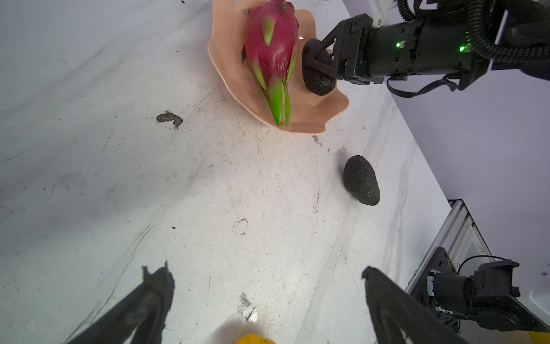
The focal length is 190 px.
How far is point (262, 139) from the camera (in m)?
0.32
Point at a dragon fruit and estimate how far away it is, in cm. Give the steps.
Pixel: (273, 50)
Opposite edges: (245, 58), (295, 65)
Size in the image = √((295 − 245)² + (65 − 58)²) = 50 px
Physical size ≈ 7.7 cm
Distance from the camera = focal length × physical size / size in the image = 190 × 7.7 / 50 = 29.3 cm
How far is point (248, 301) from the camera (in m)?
0.25
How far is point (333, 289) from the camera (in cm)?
30.5
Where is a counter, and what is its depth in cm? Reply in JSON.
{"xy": [208, 193], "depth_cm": 26.0}
